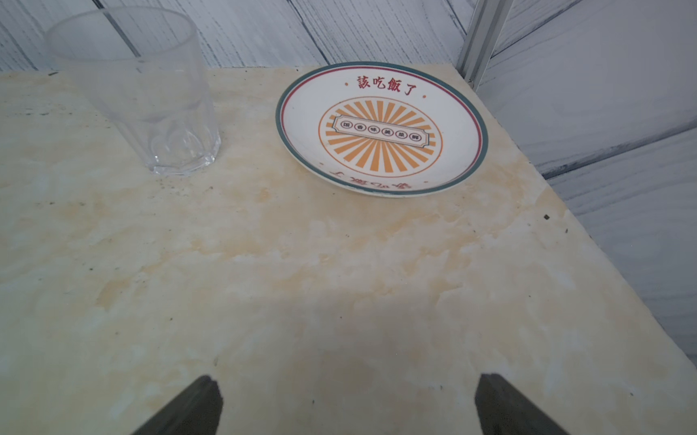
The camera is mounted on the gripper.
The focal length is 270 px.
greater camera distance (the surface at (202,228), the printed plate at (382,127)):
the printed plate at (382,127)
the surface at (208,393) camera depth:
8.4 centimeters
estimated depth of the surface at (63,339):
14.7 centimeters
